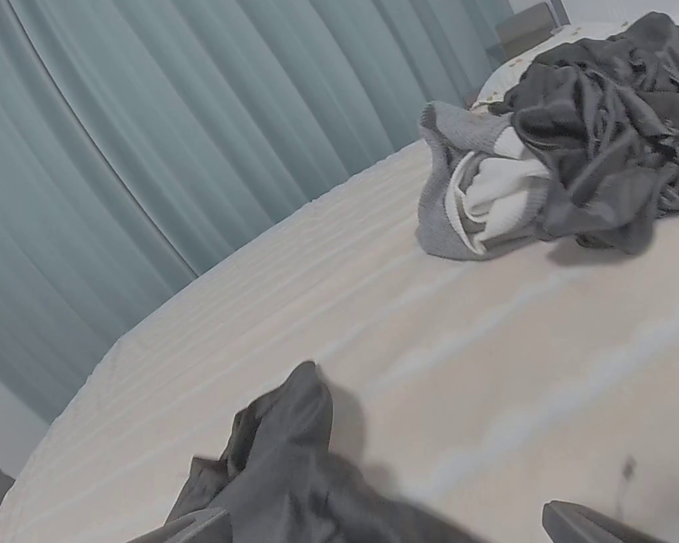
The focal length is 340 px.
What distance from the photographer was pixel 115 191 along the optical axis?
53.94 inches

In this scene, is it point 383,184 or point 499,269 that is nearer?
point 499,269

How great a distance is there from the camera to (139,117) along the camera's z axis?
1.270m

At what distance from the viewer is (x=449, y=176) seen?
0.923ft

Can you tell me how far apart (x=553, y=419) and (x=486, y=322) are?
81 millimetres

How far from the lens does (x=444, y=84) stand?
131.6 cm

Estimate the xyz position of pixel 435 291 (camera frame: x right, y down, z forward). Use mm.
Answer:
(73, 14, 255)

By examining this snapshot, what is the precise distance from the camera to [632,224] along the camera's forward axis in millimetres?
163

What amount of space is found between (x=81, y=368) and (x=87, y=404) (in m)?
1.371

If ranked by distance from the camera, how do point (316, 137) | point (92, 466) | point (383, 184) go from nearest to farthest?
point (92, 466), point (383, 184), point (316, 137)

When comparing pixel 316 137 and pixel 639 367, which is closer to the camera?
pixel 639 367

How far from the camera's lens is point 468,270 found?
254 millimetres

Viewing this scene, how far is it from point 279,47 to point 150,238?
0.934m

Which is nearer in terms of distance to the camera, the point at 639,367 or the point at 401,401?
the point at 639,367

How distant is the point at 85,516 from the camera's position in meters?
0.269

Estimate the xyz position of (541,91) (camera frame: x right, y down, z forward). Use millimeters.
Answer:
(130, -126, 200)

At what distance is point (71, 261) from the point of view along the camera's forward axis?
1.471 metres

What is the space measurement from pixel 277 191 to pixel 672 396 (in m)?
1.416

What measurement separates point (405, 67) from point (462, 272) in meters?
1.305

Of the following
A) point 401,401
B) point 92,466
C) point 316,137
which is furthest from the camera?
point 316,137

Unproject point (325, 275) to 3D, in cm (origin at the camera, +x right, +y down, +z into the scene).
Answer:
(-1.7, 0.4, 42.5)

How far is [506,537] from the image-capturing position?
8.9 cm

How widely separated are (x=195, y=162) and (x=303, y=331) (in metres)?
1.269
